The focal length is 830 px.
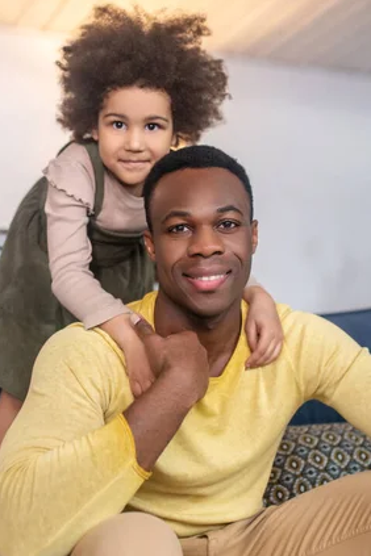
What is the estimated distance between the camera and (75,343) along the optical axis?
1.37m

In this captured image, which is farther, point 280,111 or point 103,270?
point 280,111

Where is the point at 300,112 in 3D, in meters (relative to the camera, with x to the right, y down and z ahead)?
(0.72, -1.04, 5.21)

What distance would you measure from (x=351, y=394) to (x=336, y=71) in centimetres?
418

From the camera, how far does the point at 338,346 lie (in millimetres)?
1499

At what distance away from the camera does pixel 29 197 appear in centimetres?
206

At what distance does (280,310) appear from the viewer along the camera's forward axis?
1599mm

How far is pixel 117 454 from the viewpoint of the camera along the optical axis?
1146 mm

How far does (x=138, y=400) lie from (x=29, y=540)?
24 centimetres

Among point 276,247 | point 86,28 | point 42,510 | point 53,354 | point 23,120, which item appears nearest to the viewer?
point 42,510

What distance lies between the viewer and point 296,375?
1512 millimetres

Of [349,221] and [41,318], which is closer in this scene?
[41,318]

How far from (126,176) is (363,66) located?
3.85 meters

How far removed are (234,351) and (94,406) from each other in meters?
0.34

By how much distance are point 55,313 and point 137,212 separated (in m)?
0.32

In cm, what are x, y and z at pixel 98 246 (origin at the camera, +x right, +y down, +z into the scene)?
(-20, -7, 192)

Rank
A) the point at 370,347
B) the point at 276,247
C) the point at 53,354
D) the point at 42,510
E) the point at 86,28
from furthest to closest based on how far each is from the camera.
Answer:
the point at 276,247 → the point at 370,347 → the point at 86,28 → the point at 53,354 → the point at 42,510

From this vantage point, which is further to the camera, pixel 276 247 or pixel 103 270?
pixel 276 247

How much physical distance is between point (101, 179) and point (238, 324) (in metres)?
0.52

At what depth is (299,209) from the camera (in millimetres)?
5228

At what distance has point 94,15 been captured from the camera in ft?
6.70

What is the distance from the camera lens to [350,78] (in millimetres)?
5358

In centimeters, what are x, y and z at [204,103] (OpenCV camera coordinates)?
(5, -41, 197)
